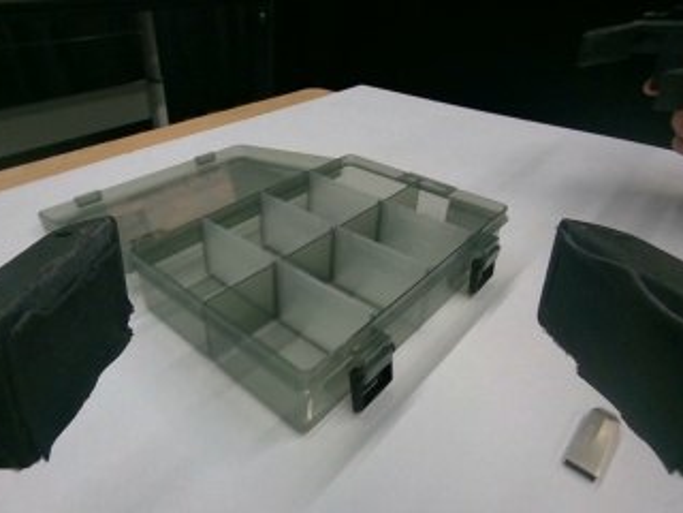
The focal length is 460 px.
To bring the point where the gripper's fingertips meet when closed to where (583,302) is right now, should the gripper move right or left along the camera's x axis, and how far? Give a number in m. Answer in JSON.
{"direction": "right", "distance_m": 0.043}

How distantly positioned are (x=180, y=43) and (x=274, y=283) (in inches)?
94.44

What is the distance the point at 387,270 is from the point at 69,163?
15.42 inches

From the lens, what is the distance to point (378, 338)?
20.6cm

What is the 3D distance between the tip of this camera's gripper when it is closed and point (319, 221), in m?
0.169

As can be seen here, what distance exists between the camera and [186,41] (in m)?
2.267

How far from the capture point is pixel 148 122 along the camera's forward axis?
1903 mm

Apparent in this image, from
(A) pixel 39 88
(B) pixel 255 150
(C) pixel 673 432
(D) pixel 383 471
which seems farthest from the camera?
(A) pixel 39 88

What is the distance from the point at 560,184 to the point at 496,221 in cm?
18.8

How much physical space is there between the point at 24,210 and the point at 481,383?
1.183ft

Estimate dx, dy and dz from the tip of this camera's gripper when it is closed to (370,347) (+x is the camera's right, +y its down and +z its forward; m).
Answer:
(0.012, 0.037, 0.091)

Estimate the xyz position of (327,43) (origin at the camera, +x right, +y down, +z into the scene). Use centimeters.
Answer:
(-4.4, -63.0, 137.2)

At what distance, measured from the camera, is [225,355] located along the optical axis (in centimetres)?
21.5

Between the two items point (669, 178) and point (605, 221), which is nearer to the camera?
point (605, 221)

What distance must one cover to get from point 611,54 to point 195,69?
93.98 inches

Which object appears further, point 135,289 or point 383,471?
point 135,289

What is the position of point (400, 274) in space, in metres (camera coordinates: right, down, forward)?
(0.031, 0.010, 0.255)

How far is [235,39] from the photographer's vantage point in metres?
2.454

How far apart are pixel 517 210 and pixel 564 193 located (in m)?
0.066

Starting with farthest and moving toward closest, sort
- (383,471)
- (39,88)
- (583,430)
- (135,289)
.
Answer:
(39,88), (135,289), (583,430), (383,471)

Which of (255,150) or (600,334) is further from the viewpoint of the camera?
(255,150)

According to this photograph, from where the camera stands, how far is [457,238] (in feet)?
0.918

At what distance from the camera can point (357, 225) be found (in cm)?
29.3

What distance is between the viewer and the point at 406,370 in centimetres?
23.8

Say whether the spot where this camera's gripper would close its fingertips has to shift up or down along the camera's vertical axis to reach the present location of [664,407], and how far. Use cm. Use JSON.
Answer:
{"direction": "down", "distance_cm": 2.1}

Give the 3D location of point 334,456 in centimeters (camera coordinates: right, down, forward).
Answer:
(-0.4, 8.4, 19.4)

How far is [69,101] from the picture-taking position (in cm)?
160.3
